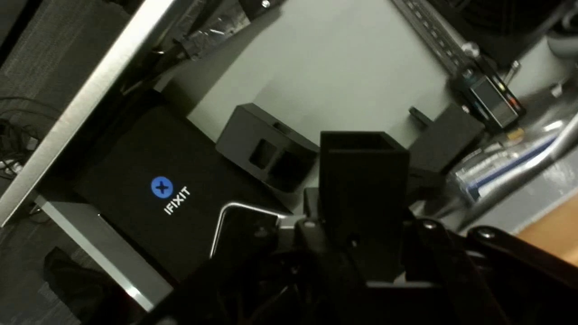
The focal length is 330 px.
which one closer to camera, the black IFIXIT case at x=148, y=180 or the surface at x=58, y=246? the black IFIXIT case at x=148, y=180
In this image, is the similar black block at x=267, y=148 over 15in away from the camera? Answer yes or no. no
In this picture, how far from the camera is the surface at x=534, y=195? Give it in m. about 0.206m
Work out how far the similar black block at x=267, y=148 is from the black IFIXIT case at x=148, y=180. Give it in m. about 0.121m
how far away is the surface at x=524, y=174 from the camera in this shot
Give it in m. about 0.246m
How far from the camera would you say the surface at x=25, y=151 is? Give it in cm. about 130.5cm
